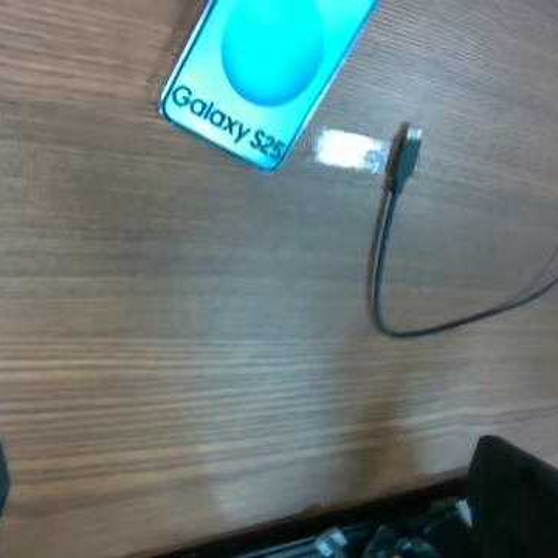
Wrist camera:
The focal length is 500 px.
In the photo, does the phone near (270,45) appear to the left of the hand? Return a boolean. false
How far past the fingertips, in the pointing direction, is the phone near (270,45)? 17.5 cm
